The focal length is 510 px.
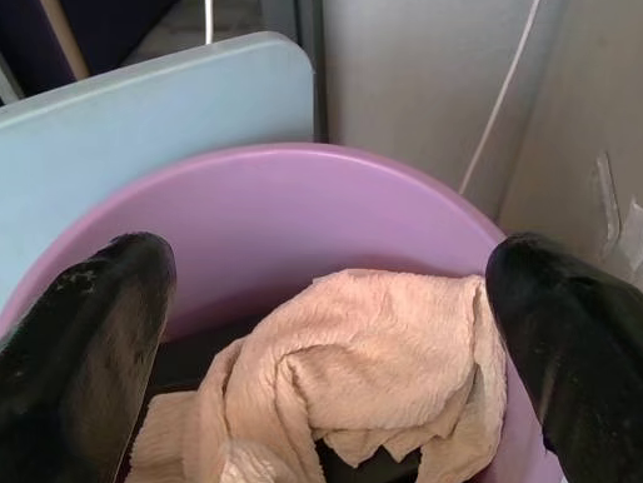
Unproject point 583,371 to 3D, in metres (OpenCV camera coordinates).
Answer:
(0.037, 0.018, 0.073)

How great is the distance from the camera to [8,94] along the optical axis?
1.05m

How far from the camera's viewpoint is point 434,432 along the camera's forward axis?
1.071 feet

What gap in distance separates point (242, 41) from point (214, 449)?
288 millimetres

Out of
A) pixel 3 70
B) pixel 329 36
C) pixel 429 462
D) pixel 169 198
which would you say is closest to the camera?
pixel 429 462

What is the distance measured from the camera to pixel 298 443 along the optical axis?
0.31 m

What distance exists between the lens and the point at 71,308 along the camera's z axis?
0.221ft

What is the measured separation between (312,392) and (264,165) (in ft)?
0.54

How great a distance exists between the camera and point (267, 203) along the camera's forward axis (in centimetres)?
39.5

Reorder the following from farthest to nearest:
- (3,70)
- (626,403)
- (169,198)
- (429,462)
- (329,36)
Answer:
(3,70) > (329,36) > (169,198) > (429,462) > (626,403)

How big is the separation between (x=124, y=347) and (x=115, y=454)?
0.02 metres

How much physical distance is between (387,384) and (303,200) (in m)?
0.15

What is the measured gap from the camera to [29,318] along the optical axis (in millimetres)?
66

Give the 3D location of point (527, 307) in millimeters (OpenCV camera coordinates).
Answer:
(35, 11, 87)

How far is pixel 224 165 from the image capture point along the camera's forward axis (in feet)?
1.23

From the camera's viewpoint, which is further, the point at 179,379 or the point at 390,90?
the point at 390,90

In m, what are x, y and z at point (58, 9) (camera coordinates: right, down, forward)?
(-0.608, -0.536, 1.133)

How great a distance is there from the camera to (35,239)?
366 millimetres

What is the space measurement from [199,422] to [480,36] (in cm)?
64.4

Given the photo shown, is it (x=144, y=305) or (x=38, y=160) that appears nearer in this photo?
(x=144, y=305)

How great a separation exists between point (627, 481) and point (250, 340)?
1.006 feet

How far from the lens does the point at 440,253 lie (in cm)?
35.3
